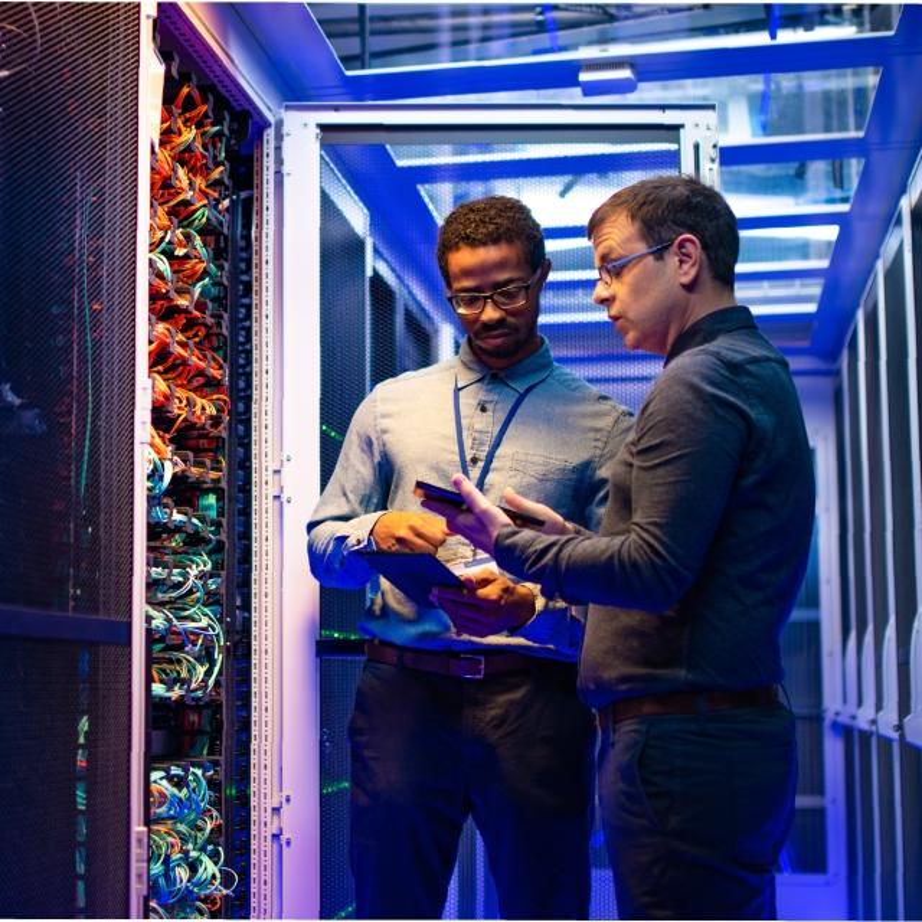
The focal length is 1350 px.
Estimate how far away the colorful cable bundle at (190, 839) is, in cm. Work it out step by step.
Opposite edges: (195, 760), (194, 918)
Real size ≈ 38.3 cm
Apparent size = sqrt((195 - 194)^2 + (918 - 760)^2) = 158 px
Depth = focal length * real size / apparent size = 1350 * 38.3 / 158 = 327.2 cm
